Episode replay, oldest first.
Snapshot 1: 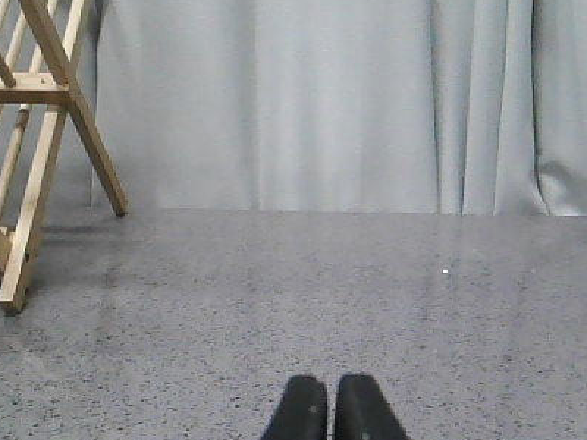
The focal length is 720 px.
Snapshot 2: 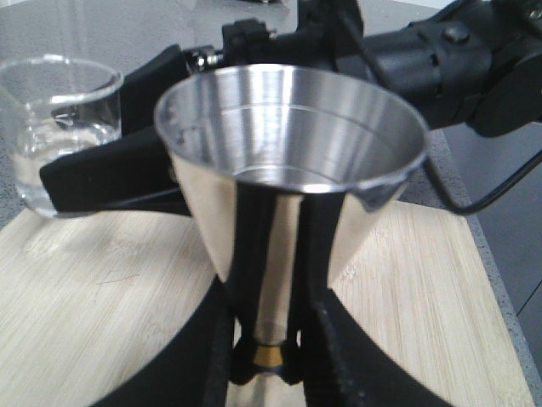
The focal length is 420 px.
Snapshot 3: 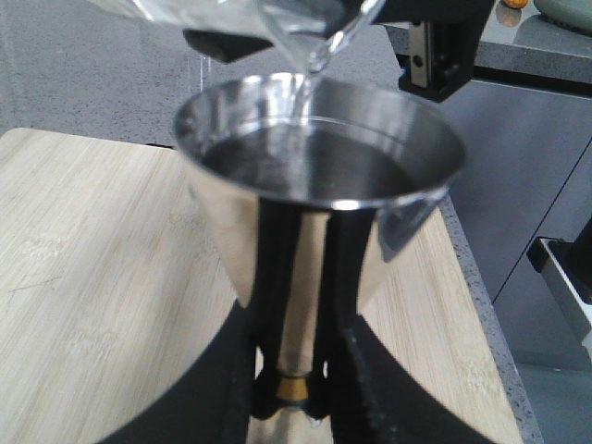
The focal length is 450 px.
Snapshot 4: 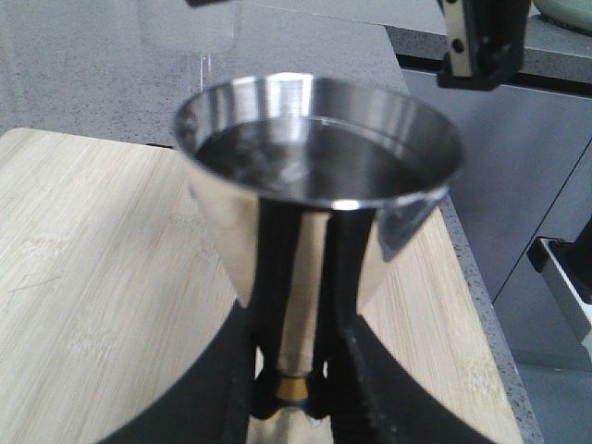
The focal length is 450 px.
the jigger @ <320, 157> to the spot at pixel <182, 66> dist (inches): 15.1
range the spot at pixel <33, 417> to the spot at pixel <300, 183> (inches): 5.1
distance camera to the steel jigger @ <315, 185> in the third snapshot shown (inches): 4.4
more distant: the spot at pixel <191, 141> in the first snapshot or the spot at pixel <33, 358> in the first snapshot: spot at pixel <191, 141> in the first snapshot
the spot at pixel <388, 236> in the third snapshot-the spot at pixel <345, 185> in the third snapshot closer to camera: spot at pixel <388, 236> in the third snapshot
